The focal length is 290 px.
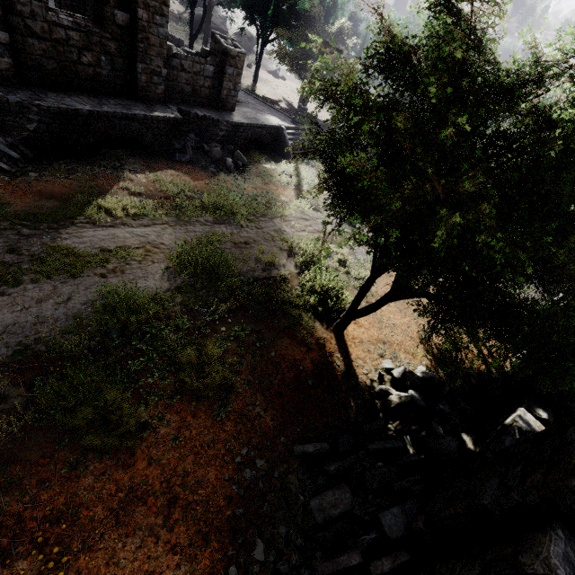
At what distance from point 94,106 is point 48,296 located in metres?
8.28

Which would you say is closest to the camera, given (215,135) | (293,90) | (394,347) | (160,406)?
(160,406)

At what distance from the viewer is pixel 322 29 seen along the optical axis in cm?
2392

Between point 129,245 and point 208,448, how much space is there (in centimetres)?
561

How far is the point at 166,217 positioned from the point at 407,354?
871cm

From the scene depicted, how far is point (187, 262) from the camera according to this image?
782cm

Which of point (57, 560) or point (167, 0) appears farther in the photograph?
point (167, 0)

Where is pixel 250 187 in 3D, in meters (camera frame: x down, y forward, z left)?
(-4.75, 13.64, 1.77)

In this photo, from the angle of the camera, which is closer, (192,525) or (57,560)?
(57,560)

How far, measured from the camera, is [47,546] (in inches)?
137

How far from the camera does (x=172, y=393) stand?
534cm

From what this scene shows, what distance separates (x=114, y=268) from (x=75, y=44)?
9019 mm

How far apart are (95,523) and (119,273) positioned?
4.87m

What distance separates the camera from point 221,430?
520 centimetres

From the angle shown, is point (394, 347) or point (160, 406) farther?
point (394, 347)

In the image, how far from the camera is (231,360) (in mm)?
6285

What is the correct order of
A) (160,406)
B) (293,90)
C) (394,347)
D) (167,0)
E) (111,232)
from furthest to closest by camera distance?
(293,90), (167,0), (394,347), (111,232), (160,406)

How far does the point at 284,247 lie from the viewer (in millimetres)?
10695

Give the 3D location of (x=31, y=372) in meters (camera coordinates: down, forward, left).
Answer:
(1.41, 4.79, 4.25)

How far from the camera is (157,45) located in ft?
38.1

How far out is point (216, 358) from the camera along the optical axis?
19.9 ft

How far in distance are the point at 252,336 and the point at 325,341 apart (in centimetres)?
211

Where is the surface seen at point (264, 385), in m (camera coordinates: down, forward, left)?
(2.10, 6.15, 0.49)
